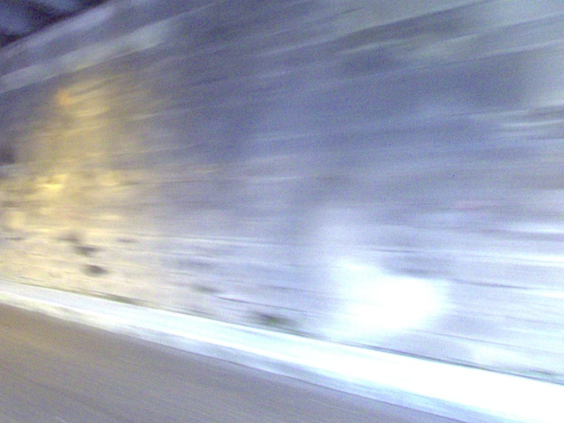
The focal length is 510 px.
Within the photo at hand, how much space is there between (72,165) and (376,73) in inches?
192

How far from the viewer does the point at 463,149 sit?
14.0 feet

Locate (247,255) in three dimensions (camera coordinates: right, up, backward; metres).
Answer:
(-0.38, -0.46, -5.48)

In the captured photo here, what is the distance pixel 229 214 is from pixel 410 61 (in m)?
2.36

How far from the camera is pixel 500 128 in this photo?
4.11m

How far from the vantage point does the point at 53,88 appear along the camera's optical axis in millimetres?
7769

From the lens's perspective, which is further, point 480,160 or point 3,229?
point 3,229

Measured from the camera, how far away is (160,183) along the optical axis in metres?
6.25

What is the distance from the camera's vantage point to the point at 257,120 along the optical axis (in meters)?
5.45

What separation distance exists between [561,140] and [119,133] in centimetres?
513

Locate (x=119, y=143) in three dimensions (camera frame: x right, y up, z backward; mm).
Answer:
(-2235, 905, -6760)

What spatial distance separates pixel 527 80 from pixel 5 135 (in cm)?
815

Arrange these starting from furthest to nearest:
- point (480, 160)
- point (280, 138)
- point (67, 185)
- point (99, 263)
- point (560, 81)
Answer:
point (67, 185)
point (99, 263)
point (280, 138)
point (480, 160)
point (560, 81)

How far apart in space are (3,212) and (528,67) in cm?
827

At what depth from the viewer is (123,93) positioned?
6.72 metres

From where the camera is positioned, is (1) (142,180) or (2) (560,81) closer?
(2) (560,81)

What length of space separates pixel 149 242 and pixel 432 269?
3.52 m

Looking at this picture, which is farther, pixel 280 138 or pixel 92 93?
pixel 92 93

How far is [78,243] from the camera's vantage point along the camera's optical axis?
24.1ft

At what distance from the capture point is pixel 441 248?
4.38 meters

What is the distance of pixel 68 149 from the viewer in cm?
747

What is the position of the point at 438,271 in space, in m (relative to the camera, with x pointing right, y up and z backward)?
(1.23, -0.47, -4.30)

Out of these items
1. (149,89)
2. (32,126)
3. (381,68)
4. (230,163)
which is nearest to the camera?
(381,68)
